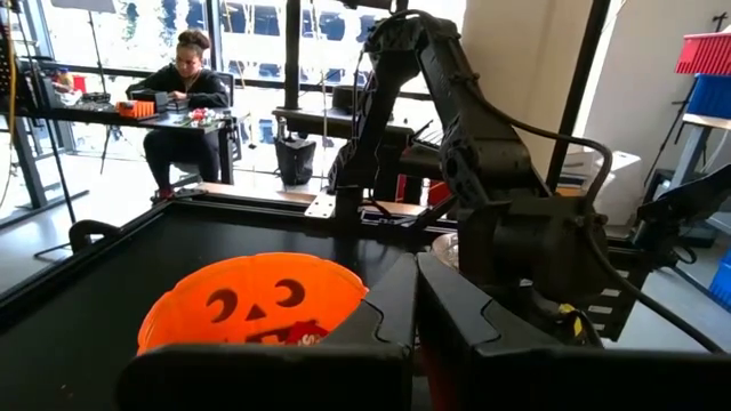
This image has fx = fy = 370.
Prompt: If you stretched a string from the surface at (649, 256) straight to the surface at (48, 379), how long would it be? [mm] Use a full sentence.
Response: The Euclidean distance from the surface at (649, 256) to the surface at (48, 379) measures 919mm.

Prompt: Please report the distance between the lens and the surface at (275, 151). [mm] Use a full sentence.
Response: The surface at (275, 151) is at a depth of 3224mm.

Prompt: Camera distance of the surface at (81, 37)? [mm] Use a full sentence.
Response: The camera's distance to the surface at (81, 37) comes out to 3009mm.

Prompt: what depth is the surface at (414, 144) at
[mm] Use a full sentence.
Response: The surface at (414, 144) sits 1098mm from the camera.

Prompt: Estimate the distance that separates the surface at (81, 37) and the surface at (166, 73). [mm] Use a full sentence.
Response: The 3D distance between the surface at (81, 37) and the surface at (166, 73) comes to 1270mm.

Prompt: How long would a straight line from the surface at (414, 144) to the surface at (275, 151) be? [mm] Tell me briefly.
Response: Straight-line distance, the surface at (414, 144) to the surface at (275, 151): 2348mm.

